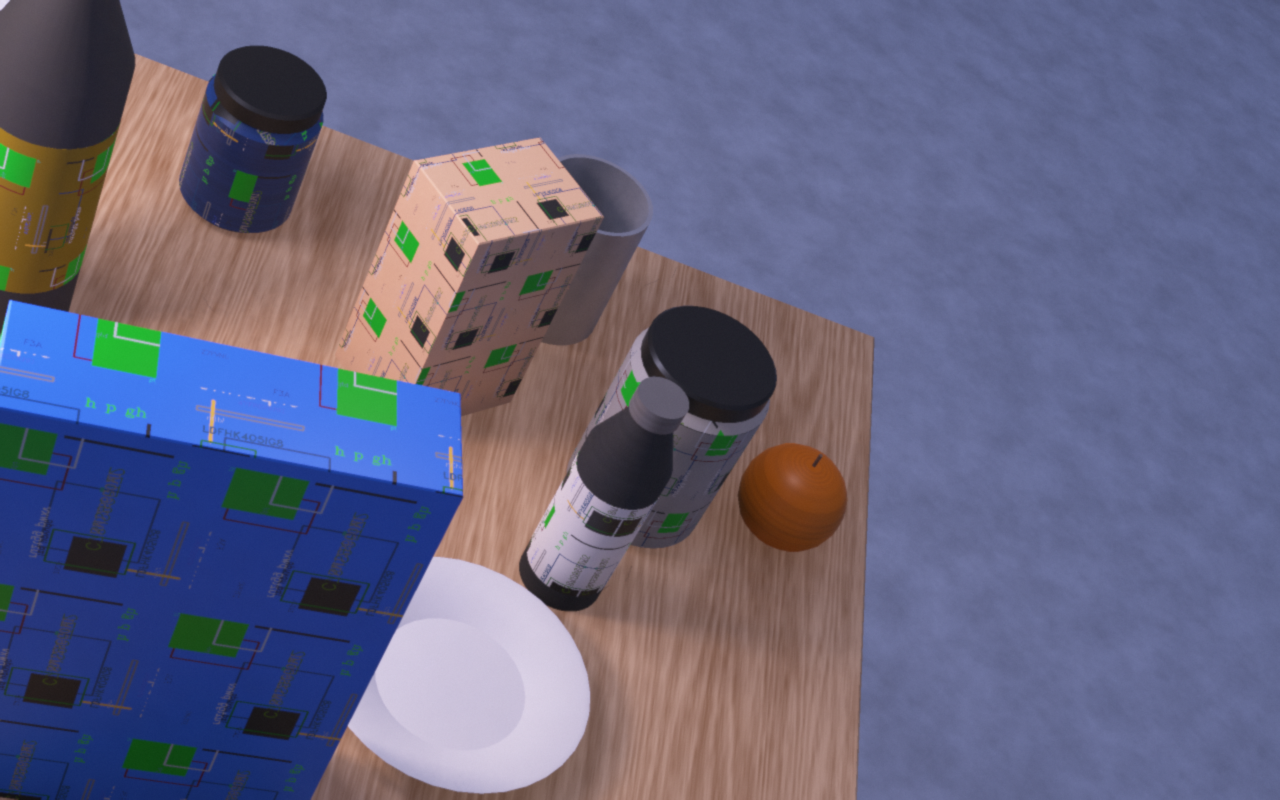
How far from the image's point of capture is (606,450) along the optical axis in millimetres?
1115

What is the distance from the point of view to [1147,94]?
3.171 m

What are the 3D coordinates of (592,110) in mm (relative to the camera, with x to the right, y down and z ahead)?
(-60, -366, 2595)

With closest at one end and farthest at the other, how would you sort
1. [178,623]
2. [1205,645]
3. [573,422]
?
[178,623] → [573,422] → [1205,645]

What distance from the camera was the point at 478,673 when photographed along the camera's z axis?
113.3cm

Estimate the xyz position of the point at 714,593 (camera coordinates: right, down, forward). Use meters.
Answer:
(0.045, 0.118, 1.247)

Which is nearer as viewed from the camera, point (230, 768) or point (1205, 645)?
point (230, 768)

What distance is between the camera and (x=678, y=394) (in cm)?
110.9

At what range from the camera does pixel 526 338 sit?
123.7 cm

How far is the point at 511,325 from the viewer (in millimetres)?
1214

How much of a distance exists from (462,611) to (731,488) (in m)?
0.234

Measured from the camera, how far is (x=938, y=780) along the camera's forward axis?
6.764 feet

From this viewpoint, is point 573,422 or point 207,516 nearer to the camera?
point 207,516

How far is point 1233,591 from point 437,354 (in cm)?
152.0

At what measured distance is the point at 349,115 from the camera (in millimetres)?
2406

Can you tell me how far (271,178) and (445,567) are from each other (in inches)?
10.99

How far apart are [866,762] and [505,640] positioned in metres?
0.964
